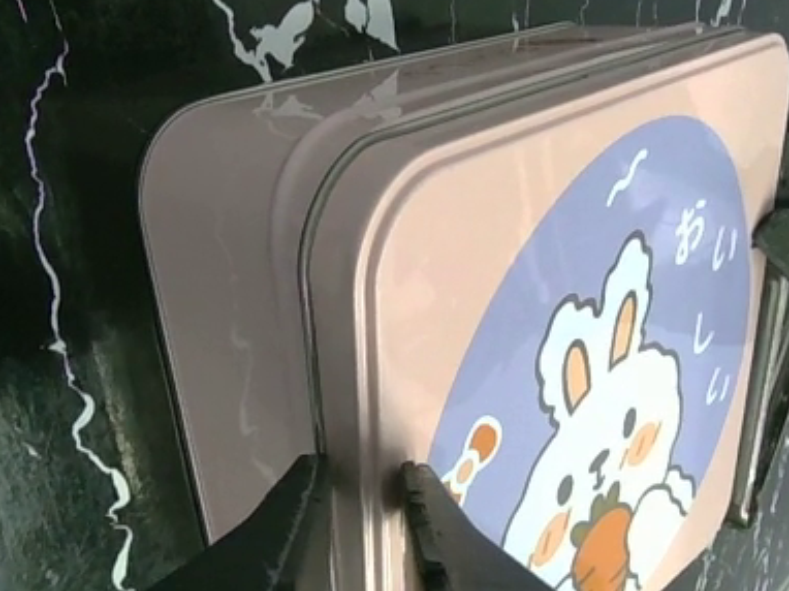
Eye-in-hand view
Select false or true: in the wrist camera view, the gripper is to the left of the cartoon rabbit at pixel (606,499).
[A] false
[B] true
B
With image rows numbered from the top starting at zero, is the row number of the lid at pixel (531,269) larger than that of the cartoon rabbit at pixel (606,499)?
[A] yes
[B] no
B
If the camera panned right, would the lid at pixel (531,269)'s distance from the centre of the view grow?
[A] no
[B] yes
A
